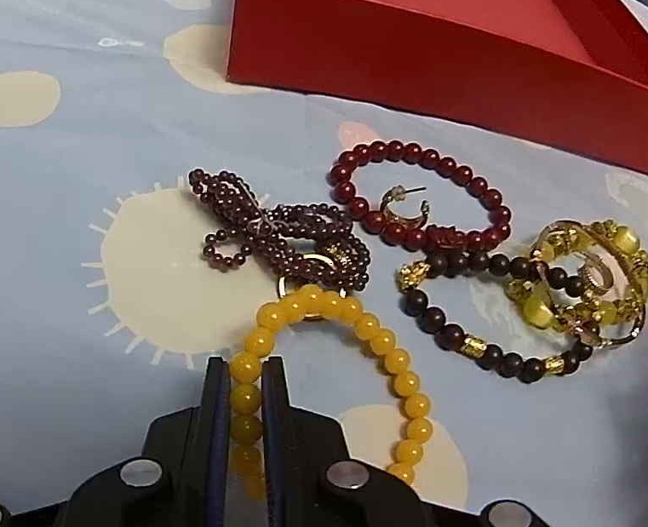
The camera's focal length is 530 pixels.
Q: What's the range from the camera to point (118, 23) in metres?
A: Roughly 0.212 metres from the viewpoint.
Q: Checking: how far is point (446, 163) from point (118, 23) in metres?
A: 0.160 metres or so.
Q: Tell me the distance from the viewpoint to point (446, 163). Use metres.
A: 0.203 metres from the camera.
Q: Say how much deeper point (513, 13) sits than point (466, 438). Use metres.
A: Just about 0.167 metres.
Q: Point (518, 514) vs point (30, 14): is the first one farther from the camera? Return a boolean.
A: false
